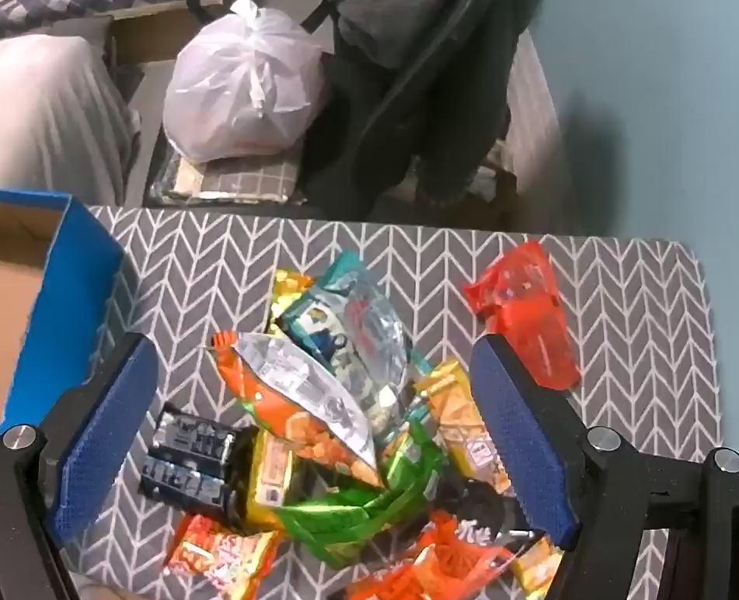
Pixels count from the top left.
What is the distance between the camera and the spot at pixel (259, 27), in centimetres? roughly 63.7 centimetres
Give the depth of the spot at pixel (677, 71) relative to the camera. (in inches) roughly 17.3 inches
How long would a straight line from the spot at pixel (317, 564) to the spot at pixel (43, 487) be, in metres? roughly 0.348 metres
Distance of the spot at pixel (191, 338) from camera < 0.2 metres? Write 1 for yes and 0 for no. 0
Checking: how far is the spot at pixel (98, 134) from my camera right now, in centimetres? roughly 111.5 centimetres
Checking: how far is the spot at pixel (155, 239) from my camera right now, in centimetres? roughly 45.8 centimetres
